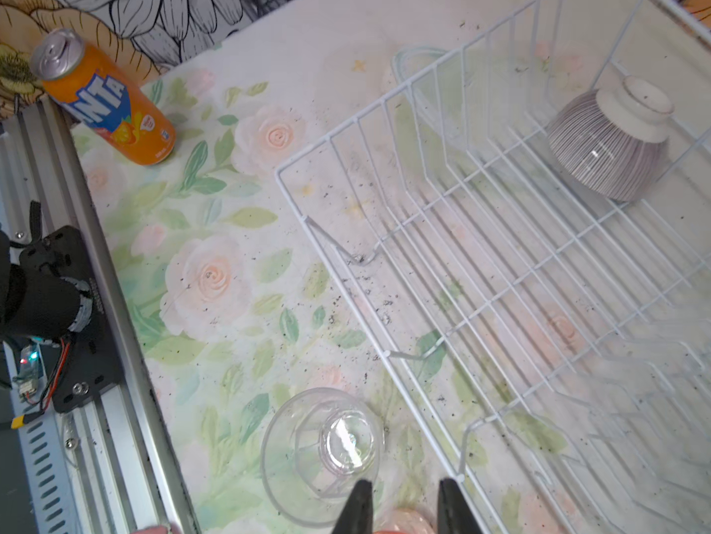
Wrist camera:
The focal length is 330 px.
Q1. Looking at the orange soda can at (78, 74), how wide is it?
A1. 6.0 cm

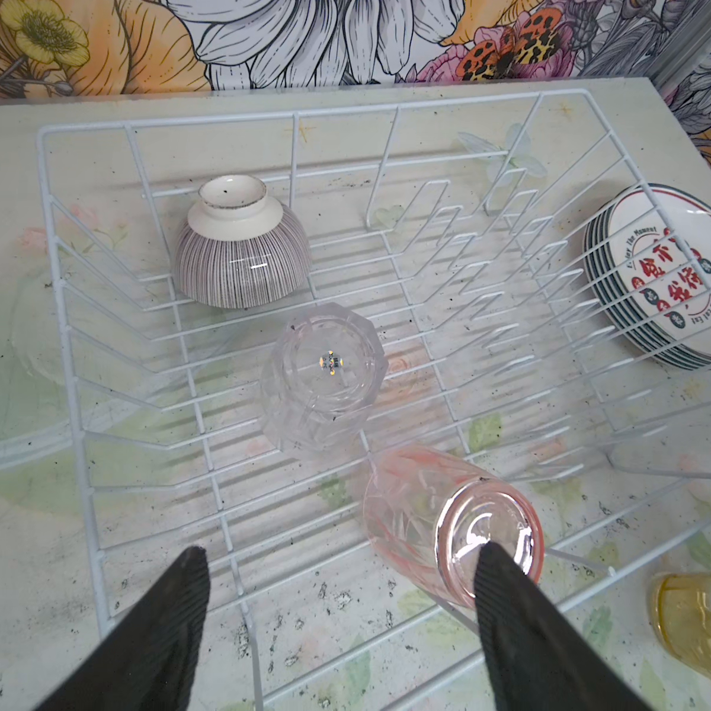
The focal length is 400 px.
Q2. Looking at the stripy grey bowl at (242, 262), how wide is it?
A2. 9.4 cm

